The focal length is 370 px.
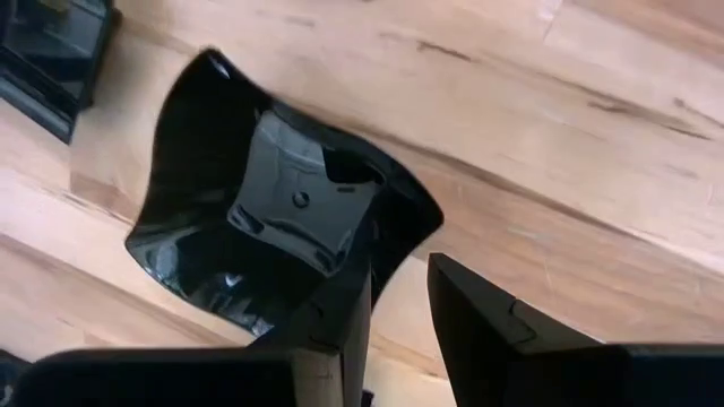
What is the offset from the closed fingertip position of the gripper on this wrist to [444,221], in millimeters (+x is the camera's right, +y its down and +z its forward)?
(19, -12, 35)

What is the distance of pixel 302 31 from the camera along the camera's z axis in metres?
0.13

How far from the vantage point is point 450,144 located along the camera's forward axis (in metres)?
0.13

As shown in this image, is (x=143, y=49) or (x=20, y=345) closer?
(x=143, y=49)

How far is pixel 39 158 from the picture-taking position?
174 mm

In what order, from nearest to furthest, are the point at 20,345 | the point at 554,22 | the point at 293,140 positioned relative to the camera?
1. the point at 554,22
2. the point at 293,140
3. the point at 20,345

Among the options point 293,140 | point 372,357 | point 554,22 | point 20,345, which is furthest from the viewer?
point 20,345

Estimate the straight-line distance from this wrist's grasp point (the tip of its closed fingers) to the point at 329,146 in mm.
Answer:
52

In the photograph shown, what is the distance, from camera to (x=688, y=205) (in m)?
0.12

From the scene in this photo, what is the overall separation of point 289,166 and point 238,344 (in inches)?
4.34

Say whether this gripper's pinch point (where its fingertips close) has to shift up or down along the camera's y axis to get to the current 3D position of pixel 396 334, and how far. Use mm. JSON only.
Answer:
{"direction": "down", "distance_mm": 42}

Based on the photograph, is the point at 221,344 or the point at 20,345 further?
the point at 20,345

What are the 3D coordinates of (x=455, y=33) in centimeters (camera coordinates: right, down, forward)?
(2.8, -5.6, 12.0)

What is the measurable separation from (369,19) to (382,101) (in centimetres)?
2.7

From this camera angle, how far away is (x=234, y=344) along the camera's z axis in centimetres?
19.2

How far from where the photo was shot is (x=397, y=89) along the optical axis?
13.0cm

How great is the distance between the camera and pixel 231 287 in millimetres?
141

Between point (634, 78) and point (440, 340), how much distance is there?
0.10 metres

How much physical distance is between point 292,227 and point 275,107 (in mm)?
45

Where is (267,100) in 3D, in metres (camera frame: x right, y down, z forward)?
(-0.038, -0.039, 0.137)

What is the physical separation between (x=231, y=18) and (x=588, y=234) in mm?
153

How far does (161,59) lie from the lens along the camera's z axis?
0.14m

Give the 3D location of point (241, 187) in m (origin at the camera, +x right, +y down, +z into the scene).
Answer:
(-0.048, -0.006, 0.139)

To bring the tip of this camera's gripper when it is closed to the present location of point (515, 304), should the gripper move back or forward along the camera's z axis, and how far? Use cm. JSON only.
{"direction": "back", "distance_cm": 3.8}

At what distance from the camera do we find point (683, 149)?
0.12m

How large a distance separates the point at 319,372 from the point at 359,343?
0.04 m
